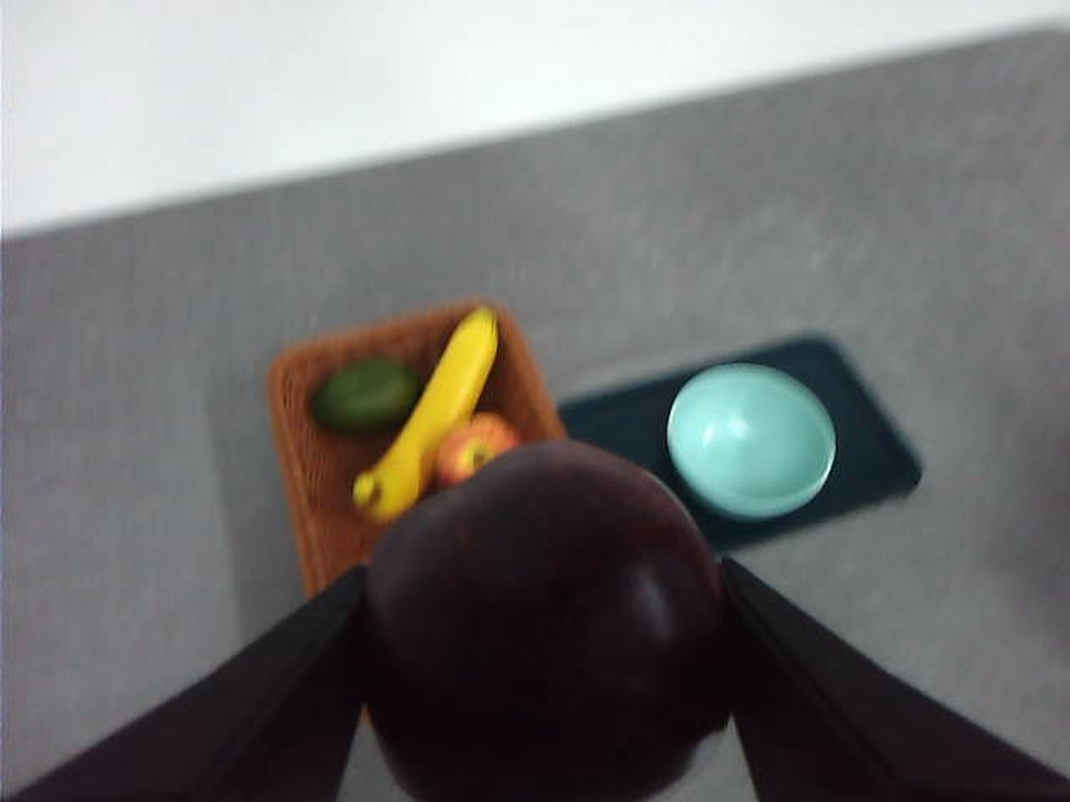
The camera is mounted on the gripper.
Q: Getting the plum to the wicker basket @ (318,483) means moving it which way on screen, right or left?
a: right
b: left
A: b
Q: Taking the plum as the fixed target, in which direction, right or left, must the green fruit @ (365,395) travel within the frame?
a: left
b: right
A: b
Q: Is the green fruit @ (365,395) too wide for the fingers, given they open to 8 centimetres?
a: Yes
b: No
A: b
